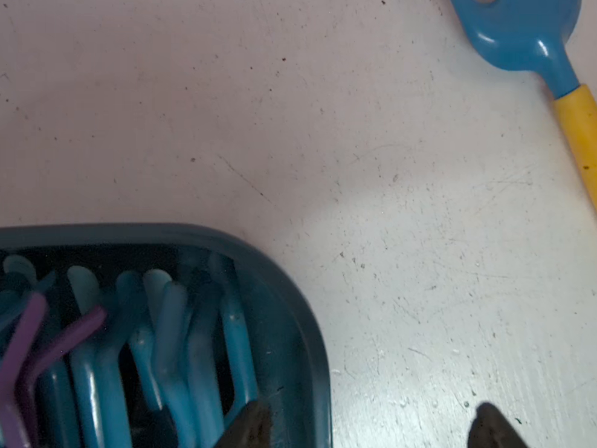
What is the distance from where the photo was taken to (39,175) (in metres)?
0.193

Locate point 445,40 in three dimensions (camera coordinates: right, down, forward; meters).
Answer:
(0.073, -0.085, 0.186)

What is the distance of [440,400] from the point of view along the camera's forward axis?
19.6 centimetres

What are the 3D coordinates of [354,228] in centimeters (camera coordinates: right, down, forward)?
(2.8, 0.2, 19.2)

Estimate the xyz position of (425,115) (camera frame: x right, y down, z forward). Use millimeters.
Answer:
(63, -50, 188)

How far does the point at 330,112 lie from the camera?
0.189 m

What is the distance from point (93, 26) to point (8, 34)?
34 mm

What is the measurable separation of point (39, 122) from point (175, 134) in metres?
0.055

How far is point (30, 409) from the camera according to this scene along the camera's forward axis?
12.7 cm

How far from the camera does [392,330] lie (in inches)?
7.64

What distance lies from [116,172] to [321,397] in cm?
12.8

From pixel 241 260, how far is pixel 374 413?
113mm

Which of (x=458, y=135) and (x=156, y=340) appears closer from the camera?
(x=156, y=340)

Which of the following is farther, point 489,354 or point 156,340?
point 489,354

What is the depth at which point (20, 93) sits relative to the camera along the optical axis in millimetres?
192

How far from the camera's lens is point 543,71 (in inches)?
6.87

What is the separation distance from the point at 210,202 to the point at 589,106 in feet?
0.602

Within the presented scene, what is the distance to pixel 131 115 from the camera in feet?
0.628

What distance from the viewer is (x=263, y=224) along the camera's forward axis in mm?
192

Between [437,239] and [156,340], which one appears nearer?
[156,340]

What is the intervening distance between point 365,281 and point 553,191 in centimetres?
10.6
